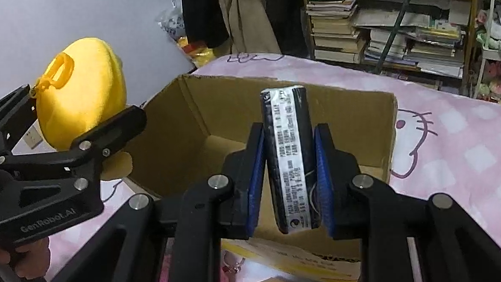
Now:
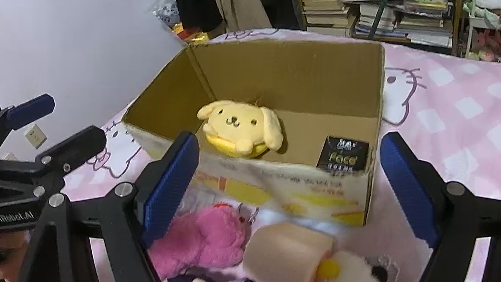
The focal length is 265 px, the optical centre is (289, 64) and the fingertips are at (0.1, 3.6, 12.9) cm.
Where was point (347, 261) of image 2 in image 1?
out of view
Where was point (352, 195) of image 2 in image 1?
[345, 271]
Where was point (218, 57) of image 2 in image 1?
[212, 91]
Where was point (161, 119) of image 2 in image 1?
[150, 159]
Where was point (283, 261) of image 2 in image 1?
out of view
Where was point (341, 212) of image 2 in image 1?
[332, 278]
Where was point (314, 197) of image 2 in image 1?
[303, 266]
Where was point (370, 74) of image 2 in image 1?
[378, 126]
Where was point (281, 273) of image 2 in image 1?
out of view
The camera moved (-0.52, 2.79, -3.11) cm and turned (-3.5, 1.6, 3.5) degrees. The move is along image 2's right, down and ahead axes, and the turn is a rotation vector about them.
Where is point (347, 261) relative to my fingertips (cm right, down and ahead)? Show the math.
Same point in image 1: out of view, so can't triangulate
Depth ≈ 15.1 cm
Right of the camera ≈ 4.3 cm
Down from the camera ≈ 14.5 cm
From the fingertips = (right, down, depth) - fingertips = (4.3, 14.5, 15.1) - (0.1, 3.6, 12.9) = (4.2, 10.9, 2.2) cm
Would closing now pinch that exact spot? no
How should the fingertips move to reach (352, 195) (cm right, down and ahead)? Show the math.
Same point in image 1: (345, 271)
Lens distortion: too large to triangulate
Depth ≈ 16.3 cm
Right of the camera ≈ 4.4 cm
Down from the camera ≈ 9.1 cm
From the fingertips = (right, down, depth) - fingertips = (4.4, 9.1, 16.3) - (0.1, 3.6, 12.9) = (4.3, 5.5, 3.4) cm
Would closing now pinch that exact spot? no
